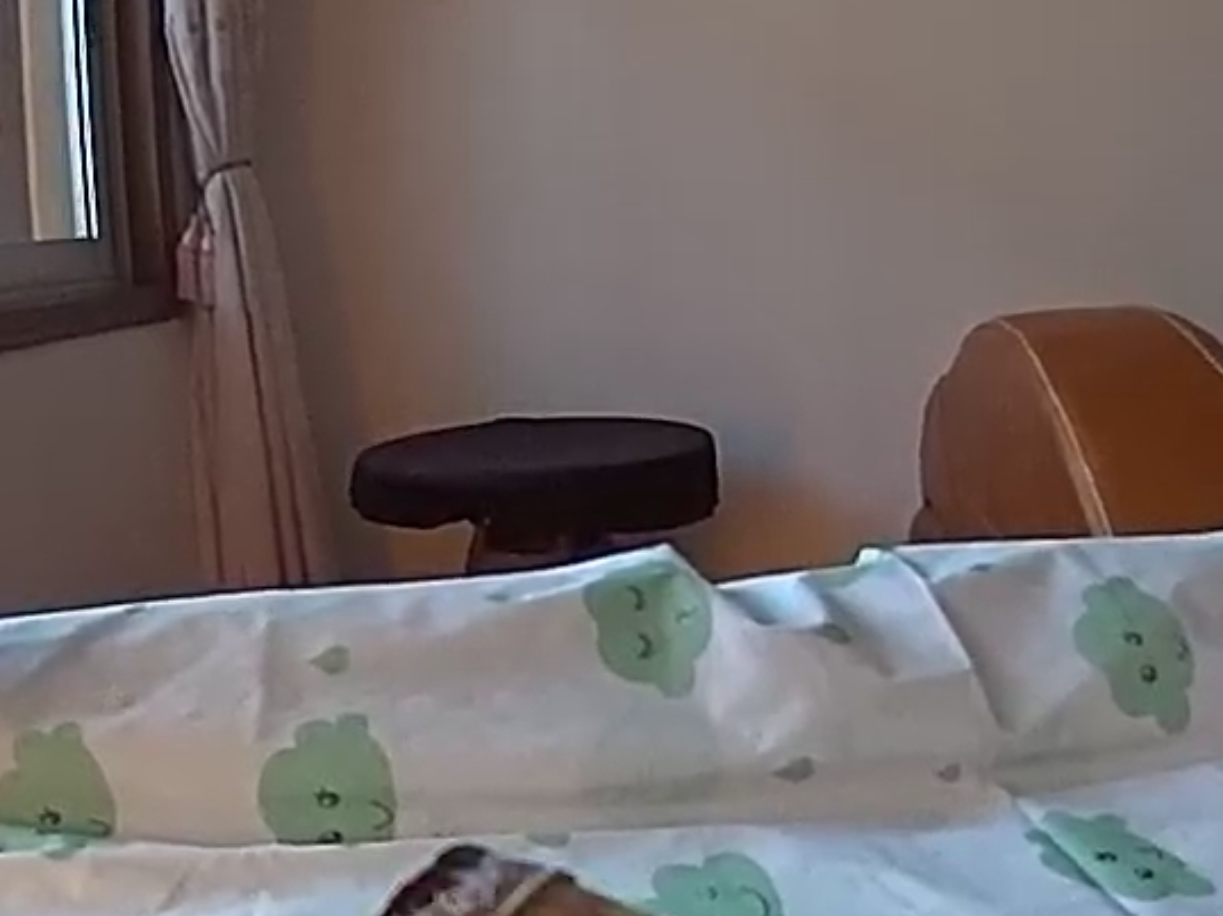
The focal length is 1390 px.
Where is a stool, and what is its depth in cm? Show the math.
Position in the image: (537, 485)
Opposite edges: (354, 505), (717, 477)
Span in the image = √((717 - 354)² + (505 - 477)²) = 364 px
Physical span ≈ 57.0 cm
Depth = focal length · physical span / span in the image = 1390 · 57.0 / 364 = 217.7 cm
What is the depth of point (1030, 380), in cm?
146.7
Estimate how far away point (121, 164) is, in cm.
223.6
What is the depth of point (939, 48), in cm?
227.5
